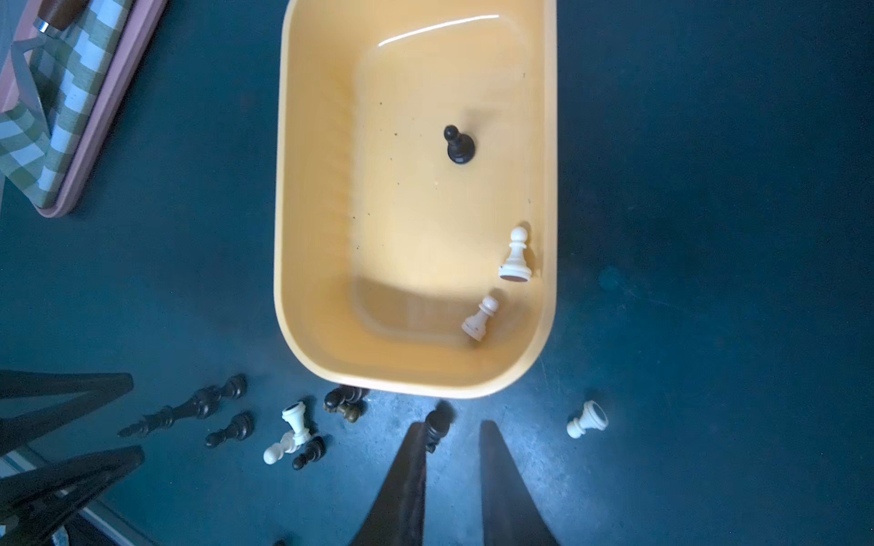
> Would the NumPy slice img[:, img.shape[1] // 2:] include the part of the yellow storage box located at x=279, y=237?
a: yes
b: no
b: no
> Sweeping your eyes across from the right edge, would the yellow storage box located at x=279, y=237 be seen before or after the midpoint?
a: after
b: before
a: after
